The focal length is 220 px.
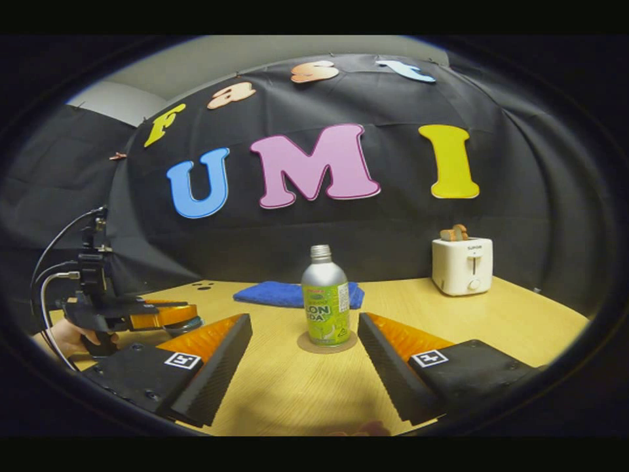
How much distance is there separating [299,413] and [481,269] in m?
0.444

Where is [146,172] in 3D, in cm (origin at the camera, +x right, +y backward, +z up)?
(-74.9, -72.1, 35.8)

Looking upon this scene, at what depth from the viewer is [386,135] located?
0.555 m

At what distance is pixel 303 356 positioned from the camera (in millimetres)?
256

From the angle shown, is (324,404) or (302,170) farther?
(302,170)

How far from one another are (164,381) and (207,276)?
0.825 metres

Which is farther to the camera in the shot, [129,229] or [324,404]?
[129,229]

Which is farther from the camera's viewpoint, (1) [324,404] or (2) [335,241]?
(2) [335,241]

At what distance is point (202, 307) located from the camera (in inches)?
18.93

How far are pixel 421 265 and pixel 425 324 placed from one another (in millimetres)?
318

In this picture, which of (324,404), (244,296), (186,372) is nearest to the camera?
(186,372)

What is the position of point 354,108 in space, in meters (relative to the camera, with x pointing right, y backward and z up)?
(0.137, -0.569, 0.464)

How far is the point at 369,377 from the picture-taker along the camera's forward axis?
0.190m

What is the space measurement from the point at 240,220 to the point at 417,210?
0.564m

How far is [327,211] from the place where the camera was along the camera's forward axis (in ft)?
2.082

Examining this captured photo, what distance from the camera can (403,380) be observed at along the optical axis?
6.2cm

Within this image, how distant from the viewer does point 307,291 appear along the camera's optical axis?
0.274 m

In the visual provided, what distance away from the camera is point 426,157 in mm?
533

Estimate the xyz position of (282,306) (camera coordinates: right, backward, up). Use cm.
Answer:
(-7.4, -47.7, -18.6)

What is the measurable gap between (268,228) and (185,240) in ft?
1.188

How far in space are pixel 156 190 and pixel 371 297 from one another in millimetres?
931

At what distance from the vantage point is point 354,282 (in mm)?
633

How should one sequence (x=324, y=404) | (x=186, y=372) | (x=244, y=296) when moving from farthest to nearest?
(x=244, y=296) → (x=324, y=404) → (x=186, y=372)
